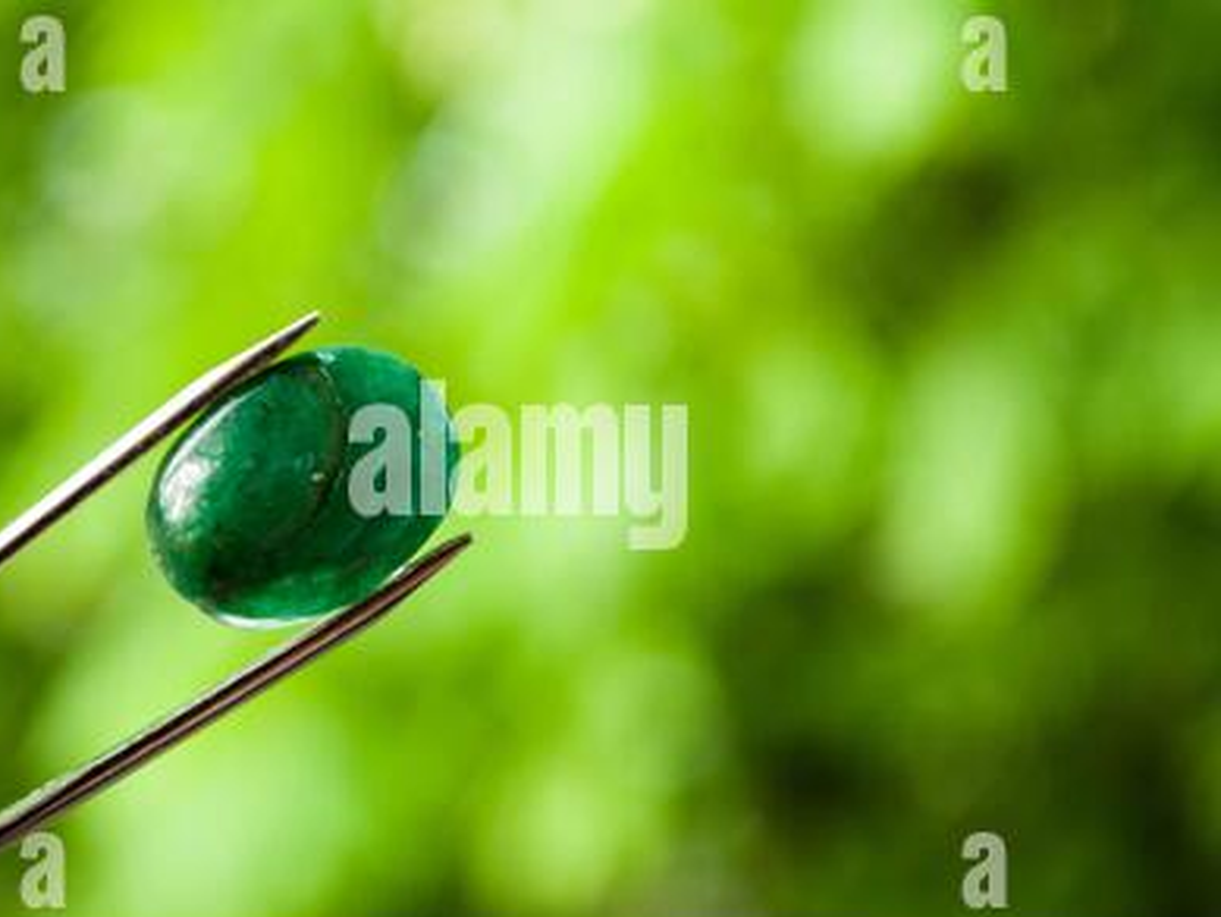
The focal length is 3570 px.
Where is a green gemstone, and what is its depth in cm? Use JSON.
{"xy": [302, 488], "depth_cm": 14.8}
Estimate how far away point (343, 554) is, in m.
0.149
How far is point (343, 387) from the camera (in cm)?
14.8
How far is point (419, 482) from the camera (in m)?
0.149
